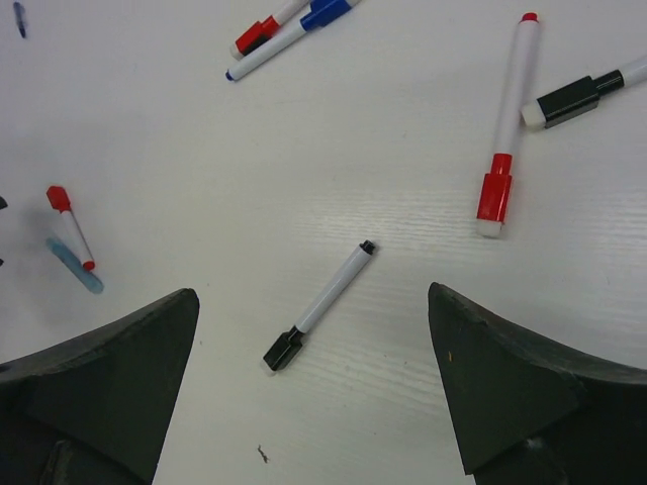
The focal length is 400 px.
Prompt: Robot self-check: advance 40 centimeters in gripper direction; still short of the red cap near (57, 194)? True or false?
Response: false

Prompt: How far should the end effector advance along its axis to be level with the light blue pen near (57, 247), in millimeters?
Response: 181

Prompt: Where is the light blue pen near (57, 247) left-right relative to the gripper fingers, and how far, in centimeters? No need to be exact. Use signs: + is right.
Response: -27

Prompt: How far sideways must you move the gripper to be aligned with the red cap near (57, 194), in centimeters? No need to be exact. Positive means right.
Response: -27

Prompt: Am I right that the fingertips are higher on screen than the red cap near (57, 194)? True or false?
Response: false

